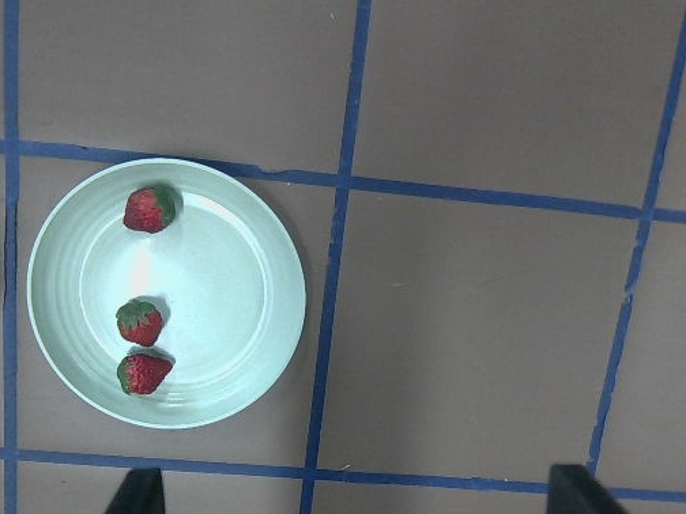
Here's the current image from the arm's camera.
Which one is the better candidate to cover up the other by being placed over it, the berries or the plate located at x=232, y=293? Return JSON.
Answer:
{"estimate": "the plate"}
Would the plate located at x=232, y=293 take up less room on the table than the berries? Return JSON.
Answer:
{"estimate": "no"}
